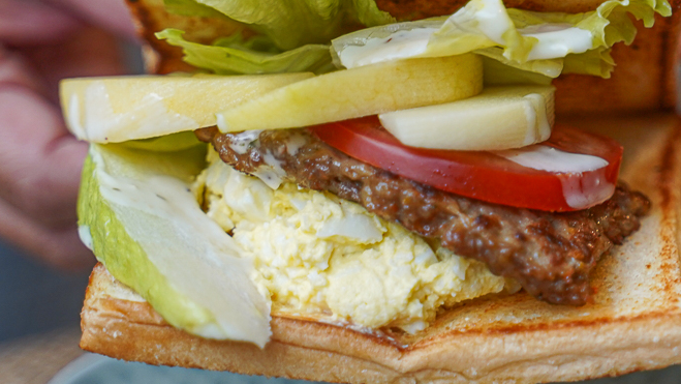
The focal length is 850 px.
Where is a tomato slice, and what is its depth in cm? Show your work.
Pixel: (493, 166)
Endpoints: (310, 128), (614, 181)
Span in pixels = sqrt((614 - 310)**2 + (181 - 128)**2) = 309 px
Actual span ~ 5.7 cm
Distance = focal length * actual span / span in pixels = 850 * 5.7 / 309 = 15.7 cm
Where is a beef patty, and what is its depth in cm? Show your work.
Pixel: (449, 214)
Endpoints: (197, 134), (600, 255)
Span in pixels = sqrt((600 - 197)**2 + (255 - 134)**2) = 421 px
Actual span ~ 7.7 cm
Distance = focal length * actual span / span in pixels = 850 * 7.7 / 421 = 15.5 cm
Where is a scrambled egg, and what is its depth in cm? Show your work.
Pixel: (336, 255)
Endpoints: (203, 202), (503, 289)
Span in pixels = sqrt((503 - 203)**2 + (289 - 202)**2) = 312 px
Actual span ~ 5.9 cm
Distance = focal length * actual span / span in pixels = 850 * 5.9 / 312 = 16.1 cm
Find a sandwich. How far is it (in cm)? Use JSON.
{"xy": [387, 139], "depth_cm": 15.7}
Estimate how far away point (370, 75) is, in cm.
15.5
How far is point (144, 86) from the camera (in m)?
0.168
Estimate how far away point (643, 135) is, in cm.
21.0
